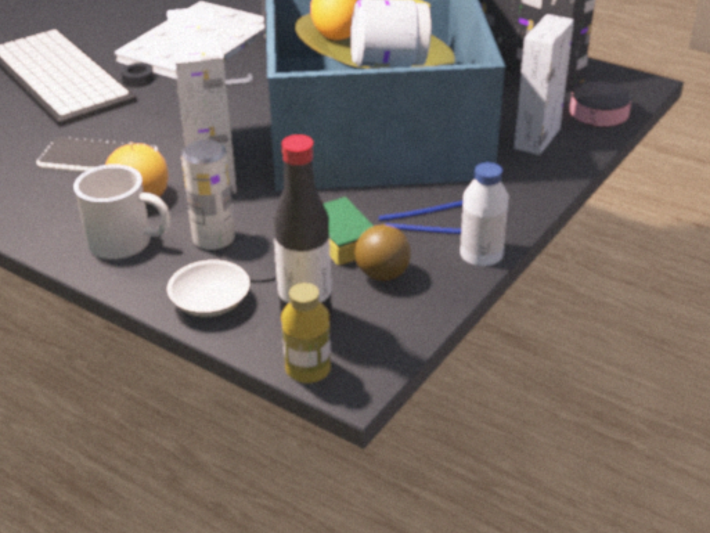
- Judging from the image, how far is the spot at (187, 278) from the box at (201, 79)? Use a full sentence.
- Measured point to point, the spot at (187, 278) and the box at (201, 79) are 0.8 ft apart.
- Measure the bottle at (302, 227) to the spot at (296, 98), straight line. Use a full sentence.
- The straight-line distance between the bottle at (302, 227) and the spot at (296, 98) is 1.0 ft.
- What's the spatial distance between the spot at (242, 266) and the spot at (170, 360)? Use a full sentence.
- A straight line from the spot at (242, 266) to the spot at (170, 360) would be 3.1 ft long.
- Need depth of the bottle at (302, 227) from the camera. Tell me briefly.
- The camera depth at the bottle at (302, 227) is 3.6 ft.
- Does the box at (201, 79) sit beyond the 8 ft mark from the camera? True or false?
- false
